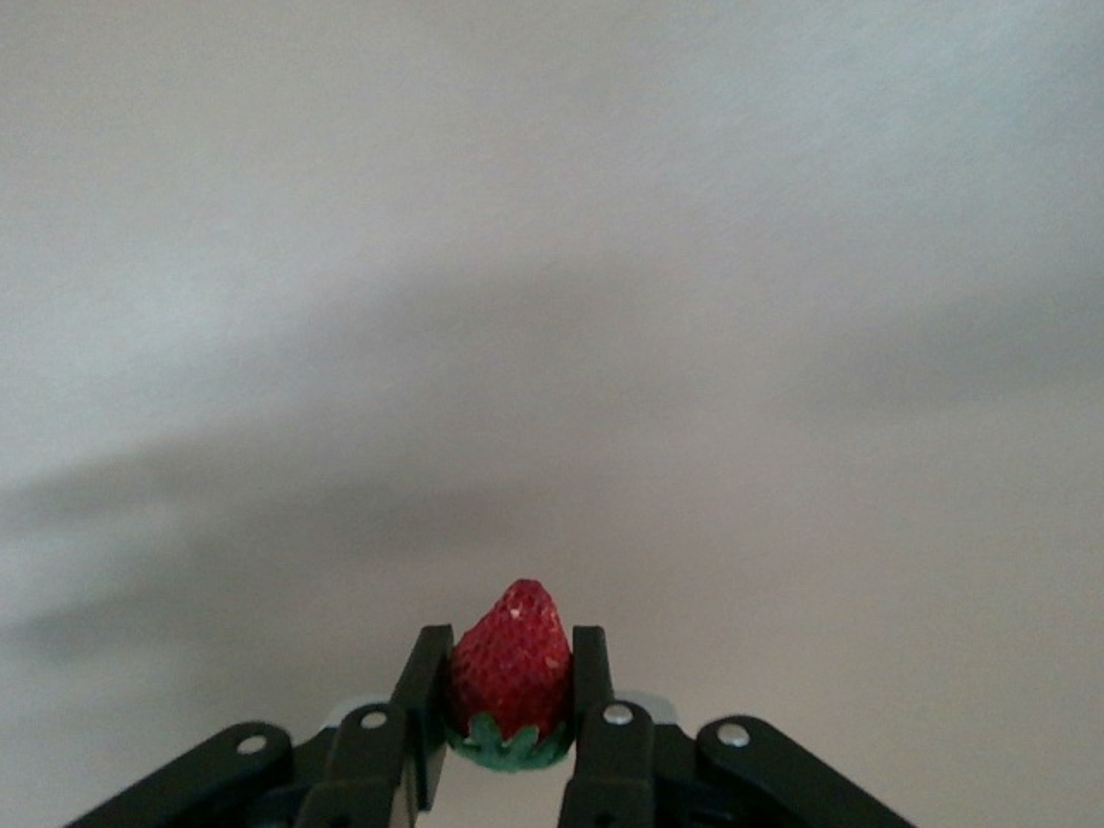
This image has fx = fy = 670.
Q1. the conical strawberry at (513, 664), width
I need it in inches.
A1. My estimate is 1.0in.

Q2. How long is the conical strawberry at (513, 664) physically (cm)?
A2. Somewhere around 3.6cm.

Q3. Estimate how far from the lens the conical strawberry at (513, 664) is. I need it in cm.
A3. Depth: 13.5cm.

